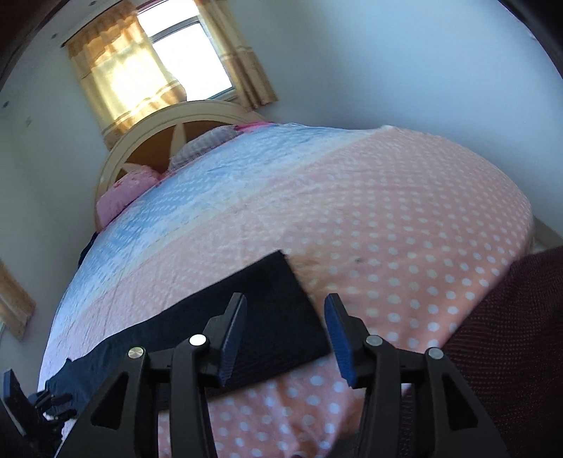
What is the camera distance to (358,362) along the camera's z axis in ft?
0.220

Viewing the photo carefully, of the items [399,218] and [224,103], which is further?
[224,103]

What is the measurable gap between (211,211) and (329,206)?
32.4cm

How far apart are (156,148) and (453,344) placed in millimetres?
2066

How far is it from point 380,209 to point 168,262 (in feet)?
1.300

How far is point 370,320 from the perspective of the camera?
0.172 meters

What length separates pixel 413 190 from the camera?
25.3cm

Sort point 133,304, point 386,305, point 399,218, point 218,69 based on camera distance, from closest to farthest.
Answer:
point 386,305
point 399,218
point 133,304
point 218,69

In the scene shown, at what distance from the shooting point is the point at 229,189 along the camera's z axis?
0.575 metres

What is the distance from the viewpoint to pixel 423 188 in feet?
0.813

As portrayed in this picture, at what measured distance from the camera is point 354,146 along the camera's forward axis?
44.8cm

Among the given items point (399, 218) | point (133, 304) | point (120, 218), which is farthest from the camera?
point (120, 218)

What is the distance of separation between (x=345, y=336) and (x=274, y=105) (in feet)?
6.788

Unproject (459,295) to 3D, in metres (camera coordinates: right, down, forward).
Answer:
(0.165, 0.050, 0.150)

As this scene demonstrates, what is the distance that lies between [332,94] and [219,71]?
41.64 inches

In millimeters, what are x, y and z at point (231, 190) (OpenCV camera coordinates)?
(-141, -140, 561)

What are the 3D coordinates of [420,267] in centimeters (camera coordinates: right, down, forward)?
(13.7, 2.5, 18.5)

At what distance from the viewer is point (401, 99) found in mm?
926

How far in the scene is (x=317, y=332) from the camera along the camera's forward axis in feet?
0.575

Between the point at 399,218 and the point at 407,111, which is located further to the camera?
the point at 407,111

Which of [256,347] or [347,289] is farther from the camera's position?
[347,289]

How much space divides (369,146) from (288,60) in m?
1.810

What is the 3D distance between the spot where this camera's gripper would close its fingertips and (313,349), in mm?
70

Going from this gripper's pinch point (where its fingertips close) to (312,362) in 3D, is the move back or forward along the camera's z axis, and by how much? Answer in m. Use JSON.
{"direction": "forward", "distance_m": 0.038}

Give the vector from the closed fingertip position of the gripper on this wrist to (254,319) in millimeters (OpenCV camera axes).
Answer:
(-29, 37, 69)

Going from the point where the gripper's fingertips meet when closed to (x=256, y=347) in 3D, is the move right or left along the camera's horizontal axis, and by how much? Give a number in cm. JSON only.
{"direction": "left", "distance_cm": 2.6}

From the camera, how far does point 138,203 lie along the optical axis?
111.9 centimetres
